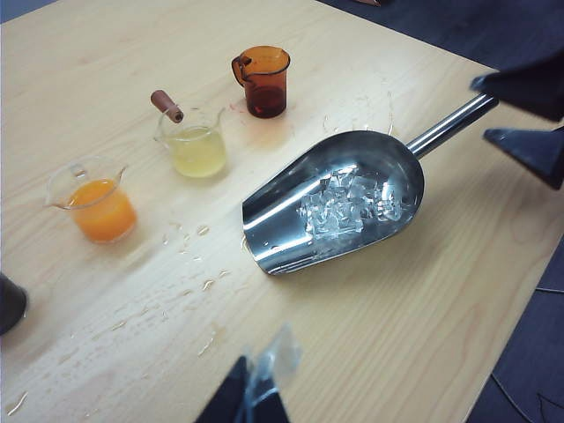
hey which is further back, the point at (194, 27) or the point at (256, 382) point at (194, 27)
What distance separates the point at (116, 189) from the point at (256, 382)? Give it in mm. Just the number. 314
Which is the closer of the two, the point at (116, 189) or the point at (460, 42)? point at (116, 189)
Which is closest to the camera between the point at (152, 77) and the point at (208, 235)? point at (208, 235)
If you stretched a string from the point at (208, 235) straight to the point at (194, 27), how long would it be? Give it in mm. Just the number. 384
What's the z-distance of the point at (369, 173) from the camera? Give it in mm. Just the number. 370
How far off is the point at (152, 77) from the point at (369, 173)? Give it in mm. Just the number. 336
